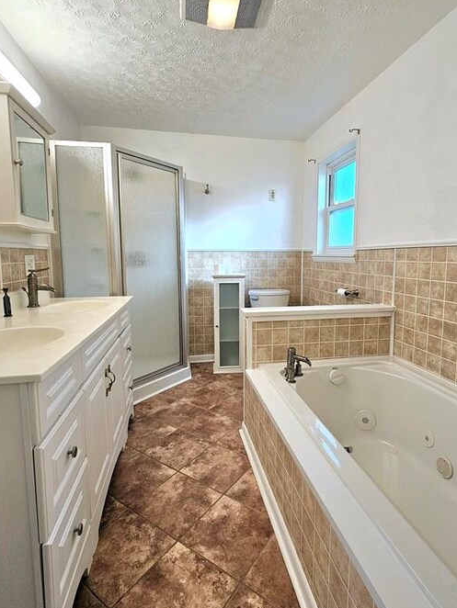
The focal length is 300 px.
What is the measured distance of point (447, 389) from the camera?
141 centimetres

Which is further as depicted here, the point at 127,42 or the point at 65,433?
the point at 127,42

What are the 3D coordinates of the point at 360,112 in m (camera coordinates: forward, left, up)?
(2.07, -0.99, 1.43)

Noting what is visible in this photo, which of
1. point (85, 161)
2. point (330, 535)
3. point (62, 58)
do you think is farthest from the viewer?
point (85, 161)

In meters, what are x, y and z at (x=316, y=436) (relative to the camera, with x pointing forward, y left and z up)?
(1.14, -0.34, -0.49)

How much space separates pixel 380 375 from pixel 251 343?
0.75 meters

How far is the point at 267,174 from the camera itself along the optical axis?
10.3 feet

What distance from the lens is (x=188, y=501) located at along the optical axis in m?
1.50

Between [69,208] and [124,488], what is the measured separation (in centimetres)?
187

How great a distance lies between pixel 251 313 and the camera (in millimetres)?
1744

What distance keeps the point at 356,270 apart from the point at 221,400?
1.50 metres

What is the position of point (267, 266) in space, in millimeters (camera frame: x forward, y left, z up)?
(3261, -443, 428)

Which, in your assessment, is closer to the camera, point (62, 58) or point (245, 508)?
point (245, 508)

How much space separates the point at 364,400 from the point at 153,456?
1.27 meters

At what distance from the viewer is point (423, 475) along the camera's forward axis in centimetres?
137

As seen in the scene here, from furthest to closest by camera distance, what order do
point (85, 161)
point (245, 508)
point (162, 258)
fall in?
1. point (162, 258)
2. point (85, 161)
3. point (245, 508)

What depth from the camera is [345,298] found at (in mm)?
2445

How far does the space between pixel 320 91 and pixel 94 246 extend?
2045mm

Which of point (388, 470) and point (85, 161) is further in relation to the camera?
point (85, 161)

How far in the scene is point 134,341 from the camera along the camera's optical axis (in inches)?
100

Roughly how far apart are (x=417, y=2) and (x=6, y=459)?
90.6 inches

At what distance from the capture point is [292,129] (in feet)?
9.12

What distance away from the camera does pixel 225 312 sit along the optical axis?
10.1ft
